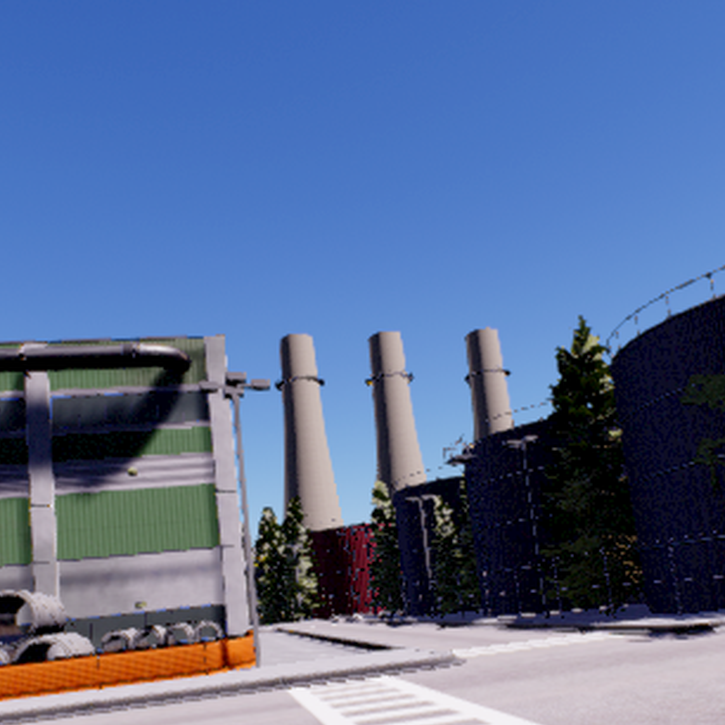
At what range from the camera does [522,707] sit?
12.5 metres

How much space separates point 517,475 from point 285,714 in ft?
121

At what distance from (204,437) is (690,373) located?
21.3m

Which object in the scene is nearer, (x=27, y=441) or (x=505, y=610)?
(x=27, y=441)

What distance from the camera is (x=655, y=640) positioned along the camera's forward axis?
2176cm

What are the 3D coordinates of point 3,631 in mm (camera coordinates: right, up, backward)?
(-13701, -10342, -27473)

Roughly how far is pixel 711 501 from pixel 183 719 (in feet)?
74.9

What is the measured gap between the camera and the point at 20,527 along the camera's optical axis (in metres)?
32.2

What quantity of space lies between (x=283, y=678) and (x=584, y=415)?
91.8 feet

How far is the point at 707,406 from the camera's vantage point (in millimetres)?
30398

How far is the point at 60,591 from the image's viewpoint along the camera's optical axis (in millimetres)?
31668

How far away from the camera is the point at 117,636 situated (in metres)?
28.7

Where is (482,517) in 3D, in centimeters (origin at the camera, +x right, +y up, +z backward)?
(831, -1109, -5166)

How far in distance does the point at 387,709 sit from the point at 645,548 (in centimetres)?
2392

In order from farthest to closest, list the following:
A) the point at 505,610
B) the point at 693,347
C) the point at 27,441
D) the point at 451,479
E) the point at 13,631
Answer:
the point at 451,479 → the point at 505,610 → the point at 27,441 → the point at 693,347 → the point at 13,631

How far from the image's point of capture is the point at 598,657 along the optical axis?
18975 millimetres

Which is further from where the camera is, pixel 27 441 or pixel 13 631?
pixel 27 441

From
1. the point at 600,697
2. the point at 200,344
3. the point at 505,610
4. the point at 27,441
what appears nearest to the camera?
the point at 600,697

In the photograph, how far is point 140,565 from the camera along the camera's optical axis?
32697 millimetres

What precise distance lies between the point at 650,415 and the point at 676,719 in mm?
24634

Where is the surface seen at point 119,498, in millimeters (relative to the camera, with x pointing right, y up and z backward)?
(-10942, -6328, -33496)

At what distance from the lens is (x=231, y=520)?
3395 centimetres

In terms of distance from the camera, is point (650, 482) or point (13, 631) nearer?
point (13, 631)
